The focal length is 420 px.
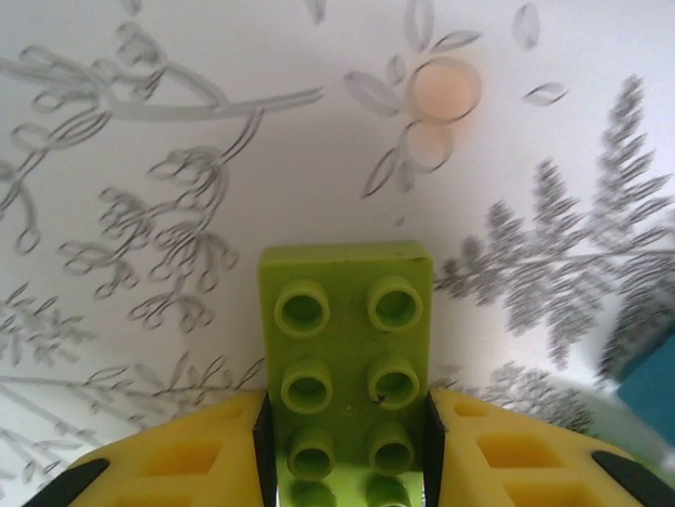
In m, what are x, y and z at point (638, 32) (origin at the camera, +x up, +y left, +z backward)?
(0.040, -0.055, -0.075)

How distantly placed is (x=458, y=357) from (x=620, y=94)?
0.201 ft

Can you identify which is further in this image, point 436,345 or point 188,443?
point 436,345

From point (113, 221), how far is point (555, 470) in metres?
0.08

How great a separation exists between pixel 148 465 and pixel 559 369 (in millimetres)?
87

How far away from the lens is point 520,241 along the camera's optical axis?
86 millimetres

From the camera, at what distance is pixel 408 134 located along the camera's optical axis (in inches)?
3.08

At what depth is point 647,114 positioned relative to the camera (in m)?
0.08

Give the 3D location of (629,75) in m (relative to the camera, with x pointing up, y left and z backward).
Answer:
(0.033, -0.055, -0.078)

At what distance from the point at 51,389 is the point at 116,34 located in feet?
0.24

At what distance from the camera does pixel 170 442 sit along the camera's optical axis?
69mm

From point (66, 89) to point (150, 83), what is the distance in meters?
0.01

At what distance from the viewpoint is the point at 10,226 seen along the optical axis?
0.258 feet

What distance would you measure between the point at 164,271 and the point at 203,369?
0.076 ft

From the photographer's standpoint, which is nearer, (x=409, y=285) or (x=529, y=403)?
(x=409, y=285)

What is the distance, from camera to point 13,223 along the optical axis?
0.08 meters

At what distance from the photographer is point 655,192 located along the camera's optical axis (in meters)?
0.09

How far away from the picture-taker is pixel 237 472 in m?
0.06

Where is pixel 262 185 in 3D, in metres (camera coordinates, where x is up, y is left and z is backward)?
(0.013, 0.014, -0.079)

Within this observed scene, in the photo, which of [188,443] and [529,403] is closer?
[188,443]

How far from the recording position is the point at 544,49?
0.247ft
